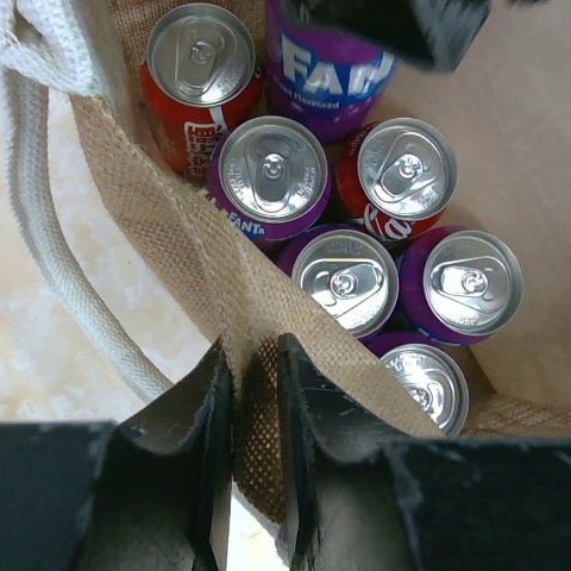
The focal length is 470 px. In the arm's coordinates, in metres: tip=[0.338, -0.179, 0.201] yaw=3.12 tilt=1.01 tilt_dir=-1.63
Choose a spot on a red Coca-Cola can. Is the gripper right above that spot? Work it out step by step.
Red Coca-Cola can: pixel (200, 68)
Where the gripper would land: (259, 345)
Offset right in the picture ~ -0.026 m
Offset up in the picture ~ 0.135 m
Picture right, in the arm's axes = (cos(yaw), sin(yaw)) = (cos(3.12), sin(3.12)) = (-1.000, 0.022)
Picture up, in the arm's axes = (-sin(yaw), cos(yaw)) = (-0.022, -1.000)
Move = offset right * picture right + offset up * picture up = -0.026 * (-1.000, 0.022) + 0.135 * (-0.022, -1.000) = (0.023, -0.136) m
New position = tip + move = (0.338, -0.179) + (0.023, -0.136) = (0.361, -0.315) m
Length of the move = sqrt(0.023**2 + (-0.136)**2) = 0.138 m
Lined up (within 0.02 m)? 0.138 >= 0.02, so no
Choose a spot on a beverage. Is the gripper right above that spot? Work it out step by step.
Beverage: pixel (346, 270)
Where the gripper would land: (259, 345)
Offset right in the picture ~ 0.046 m
Offset up in the picture ~ 0.037 m
Picture right, in the arm's axes = (cos(yaw), sin(yaw)) = (cos(3.12), sin(3.12)) = (-1.000, 0.022)
Picture up, in the arm's axes = (-sin(yaw), cos(yaw)) = (-0.022, -1.000)
Move = offset right * picture right + offset up * picture up = 0.046 * (-1.000, 0.022) + 0.037 * (-0.022, -1.000) = (-0.047, -0.036) m
New position = tip + move = (0.338, -0.179) + (-0.047, -0.036) = (0.291, -0.215) m
Length of the move = sqrt((-0.047)**2 + (-0.036)**2) = 0.059 m
Lined up (within 0.02 m)? 0.059 >= 0.02, so no
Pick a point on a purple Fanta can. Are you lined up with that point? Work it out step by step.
Purple Fanta can: pixel (327, 76)
Where the gripper would land: (259, 345)
Offset right in the picture ~ 0.031 m
Offset up in the picture ~ 0.115 m
Picture right, in the arm's axes = (cos(yaw), sin(yaw)) = (cos(3.12), sin(3.12)) = (-1.000, 0.022)
Picture up, in the arm's axes = (-sin(yaw), cos(yaw)) = (-0.022, -1.000)
Move = offset right * picture right + offset up * picture up = 0.031 * (-1.000, 0.022) + 0.115 * (-0.022, -1.000) = (-0.034, -0.114) m
New position = tip + move = (0.338, -0.179) + (-0.034, -0.114) = (0.304, -0.293) m
Length of the move = sqrt((-0.034)**2 + (-0.114)**2) = 0.119 m
Lined up (within 0.02 m)? 0.119 >= 0.02, so no
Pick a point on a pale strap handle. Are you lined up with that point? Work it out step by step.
Pale strap handle: pixel (74, 70)
Where the gripper would land: (259, 345)
Offset right in the picture ~ -0.050 m
Offset up in the picture ~ 0.069 m
Picture right, in the arm's axes = (cos(yaw), sin(yaw)) = (cos(3.12), sin(3.12)) = (-1.000, 0.022)
Picture up, in the arm's axes = (-sin(yaw), cos(yaw)) = (-0.022, -1.000)
Move = offset right * picture right + offset up * picture up = -0.050 * (-1.000, 0.022) + 0.069 * (-0.022, -1.000) = (0.048, -0.070) m
New position = tip + move = (0.338, -0.179) + (0.048, -0.070) = (0.386, -0.249) m
Length of the move = sqrt(0.048**2 + (-0.070)**2) = 0.085 m
Lined up (within 0.02 m)? 0.085 >= 0.02, so no
